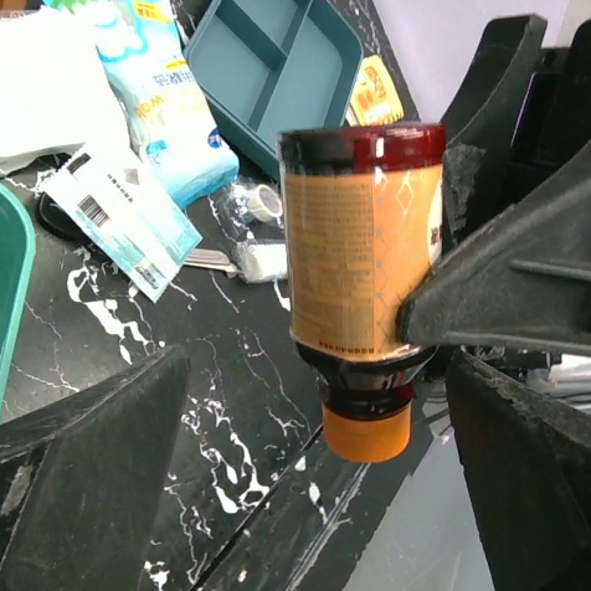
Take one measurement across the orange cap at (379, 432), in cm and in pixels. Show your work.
Real size ≈ 2.7 cm
Edge pixels: (324, 435), (409, 431)
Size in pixels = sqrt((409 - 324)^2 + (435 - 431)^2) = 85 px
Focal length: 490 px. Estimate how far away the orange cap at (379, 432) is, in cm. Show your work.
Depth = focal length * real size / size in pixels = 490 * 2.7 / 85 = 15.6 cm
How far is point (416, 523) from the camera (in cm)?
51.5
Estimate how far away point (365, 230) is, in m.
0.117
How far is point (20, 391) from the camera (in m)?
0.265
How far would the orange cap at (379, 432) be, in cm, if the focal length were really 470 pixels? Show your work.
Depth = focal length * real size / size in pixels = 470 * 2.7 / 85 = 14.9 cm
